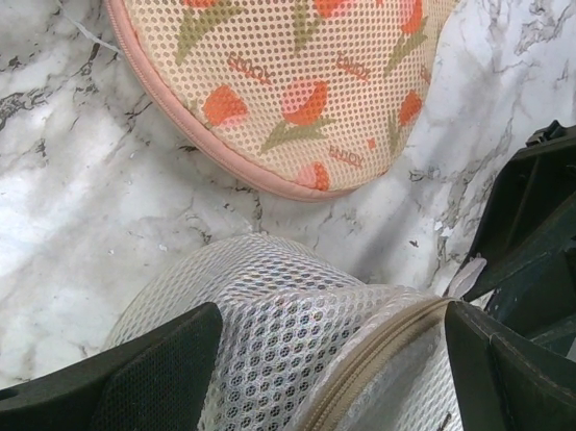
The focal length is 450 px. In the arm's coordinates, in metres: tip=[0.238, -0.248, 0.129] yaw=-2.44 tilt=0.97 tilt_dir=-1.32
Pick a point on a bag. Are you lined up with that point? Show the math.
Bag: at (329, 421)
Spot straight below the gripper: (332, 311)
Error right in the picture ≈ -0.013 m
Error up in the picture ≈ -0.027 m
Picture right, in the arm's axes = (cos(yaw), sin(yaw)) = (cos(-2.44), sin(-2.44)) = (-0.764, -0.645)
Picture up, in the arm's axes = (-sin(yaw), cos(yaw)) = (0.645, -0.764)
Move = error right × picture right + error up × picture up = -0.013 × (-0.764, -0.645) + (-0.027) × (0.645, -0.764) = (-0.007, 0.029) m
Target = tip + move = (0.238, -0.248) + (-0.007, 0.029) = (0.231, -0.219) m
Distance to move = √((-0.007)² + 0.029²) = 0.030 m
Lined up (within 0.02 m)? 0.030 ≥ 0.02, so no
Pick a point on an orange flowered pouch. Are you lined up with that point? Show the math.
Orange flowered pouch: at (286, 80)
Spot straight below the gripper: (332, 311)
Error right in the picture ≈ 0.019 m (measured in the arm's xy plane; from this camera angle, the point appears left of the landing spot)
Error up in the picture ≈ 0.100 m
Picture right, in the arm's axes = (cos(yaw), sin(yaw)) = (cos(-2.44), sin(-2.44)) = (-0.764, -0.645)
Picture up, in the arm's axes = (-sin(yaw), cos(yaw)) = (0.645, -0.764)
Move = error right × picture right + error up × picture up = 0.019 × (-0.764, -0.645) + 0.100 × (0.645, -0.764) = (0.050, -0.089) m
Target = tip + move = (0.238, -0.248) + (0.050, -0.089) = (0.288, -0.337) m
Distance to move = √(0.050² + (-0.089)²) = 0.102 m
Lined up (within 0.02 m)? 0.102 ≥ 0.02, so no
